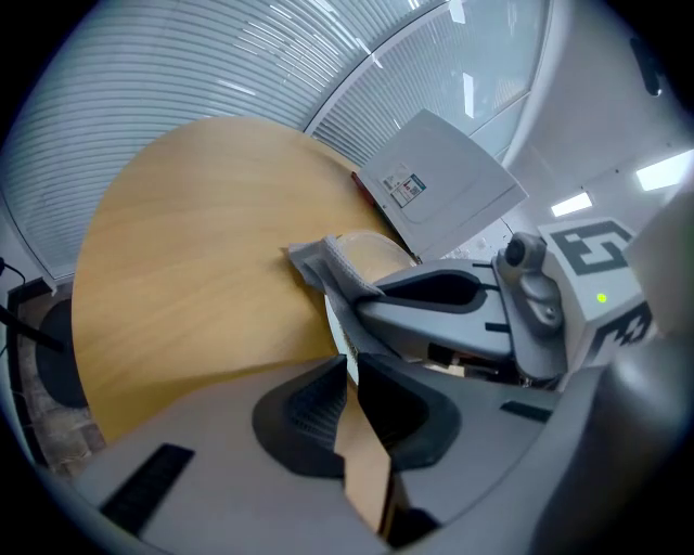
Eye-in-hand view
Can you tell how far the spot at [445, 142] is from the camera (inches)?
Maybe 9.5 inches.
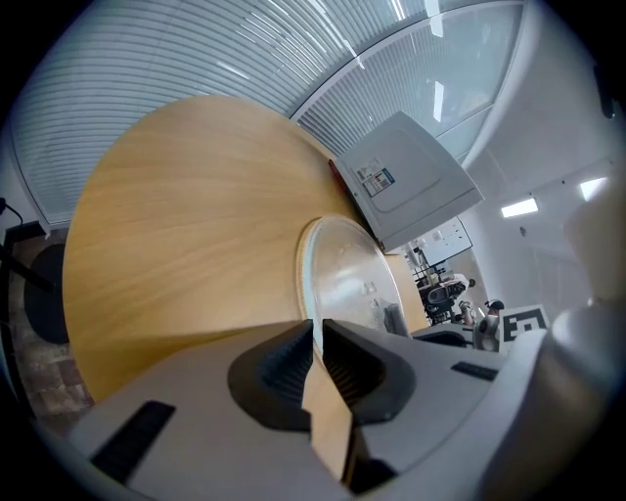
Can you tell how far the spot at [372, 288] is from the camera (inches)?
Maybe 8.1 inches.
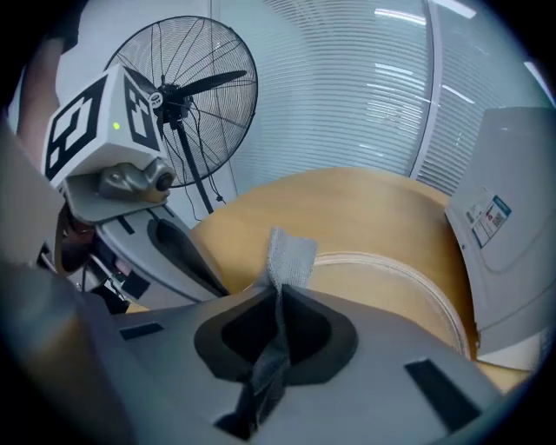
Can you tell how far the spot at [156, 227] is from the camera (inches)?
Maybe 3.4 inches.
